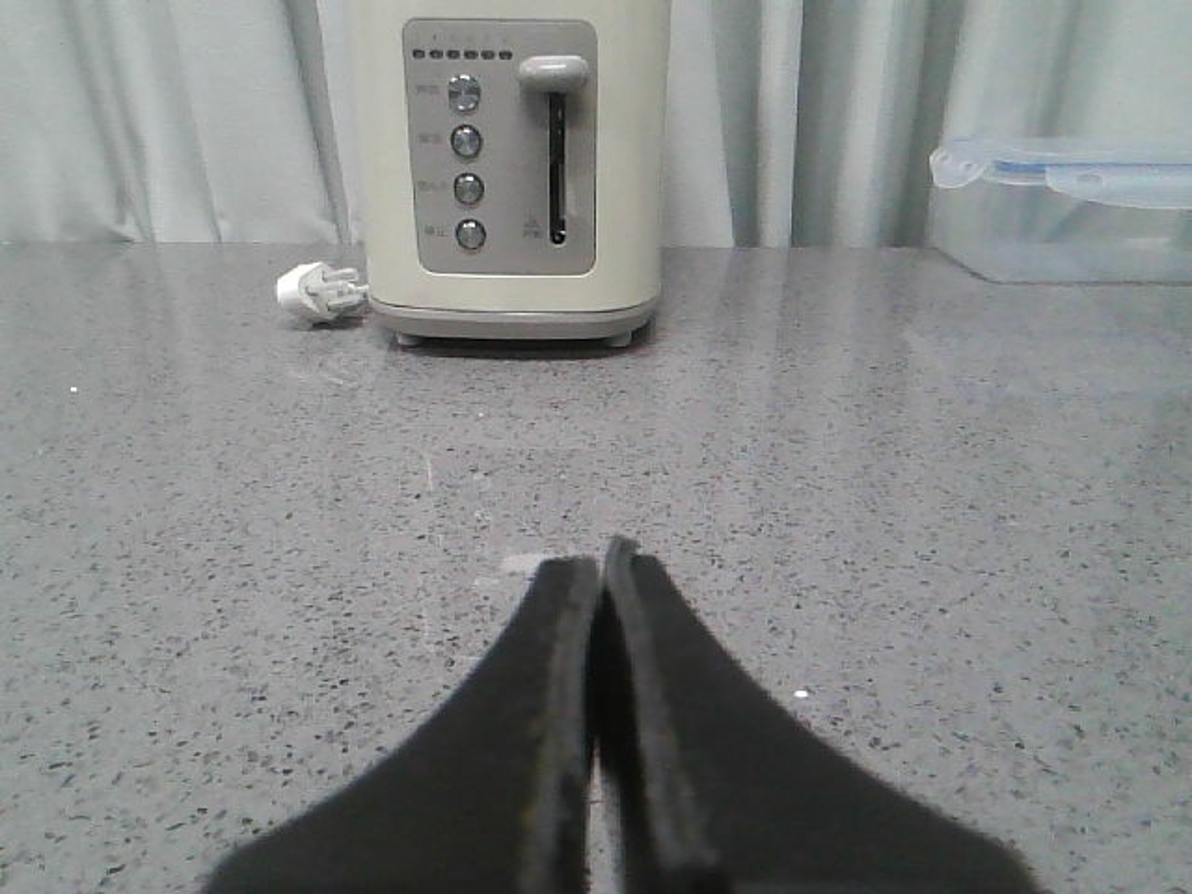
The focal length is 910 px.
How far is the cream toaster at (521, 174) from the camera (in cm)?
42.2
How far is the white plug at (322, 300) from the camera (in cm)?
49.1
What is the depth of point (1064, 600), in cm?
26.9
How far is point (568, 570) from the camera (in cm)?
11.6
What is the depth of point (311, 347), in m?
0.468
